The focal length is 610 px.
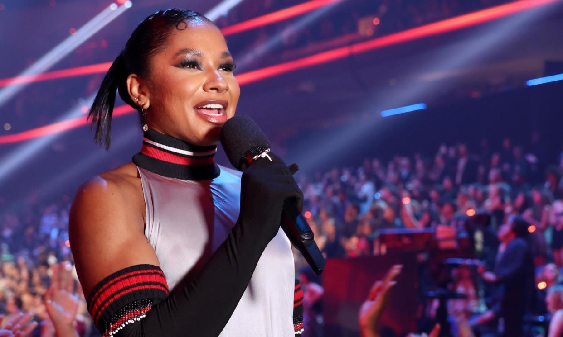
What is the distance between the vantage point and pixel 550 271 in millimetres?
5258

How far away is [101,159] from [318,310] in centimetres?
989

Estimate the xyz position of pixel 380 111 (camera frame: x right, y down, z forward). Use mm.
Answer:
(1995, -1150, 12227)

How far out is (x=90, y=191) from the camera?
3.92 feet

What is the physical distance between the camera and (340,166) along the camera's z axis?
13.6 m

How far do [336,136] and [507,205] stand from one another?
6.74 metres

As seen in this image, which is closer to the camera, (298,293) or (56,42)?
(298,293)

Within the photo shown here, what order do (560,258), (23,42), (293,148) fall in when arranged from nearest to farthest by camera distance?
(560,258) → (23,42) → (293,148)

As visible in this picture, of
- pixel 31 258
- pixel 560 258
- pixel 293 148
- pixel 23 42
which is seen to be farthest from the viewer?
pixel 293 148

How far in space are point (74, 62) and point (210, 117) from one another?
10.9m

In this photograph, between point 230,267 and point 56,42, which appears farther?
point 56,42

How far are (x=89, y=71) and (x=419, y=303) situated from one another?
9.22 meters

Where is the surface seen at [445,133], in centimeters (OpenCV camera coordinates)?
(315, -68, 1165)

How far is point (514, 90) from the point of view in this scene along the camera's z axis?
10.6 m

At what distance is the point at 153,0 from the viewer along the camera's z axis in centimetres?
1086

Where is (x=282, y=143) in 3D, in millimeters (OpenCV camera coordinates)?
(15, -574, 13734)

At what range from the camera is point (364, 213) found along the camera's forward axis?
7.76m

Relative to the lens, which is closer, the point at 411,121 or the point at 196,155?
the point at 196,155

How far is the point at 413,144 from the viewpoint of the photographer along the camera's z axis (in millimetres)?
12281

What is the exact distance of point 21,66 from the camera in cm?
1127

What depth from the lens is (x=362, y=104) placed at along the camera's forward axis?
11961 millimetres

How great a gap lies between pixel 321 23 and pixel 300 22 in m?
0.38

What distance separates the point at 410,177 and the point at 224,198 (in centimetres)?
797
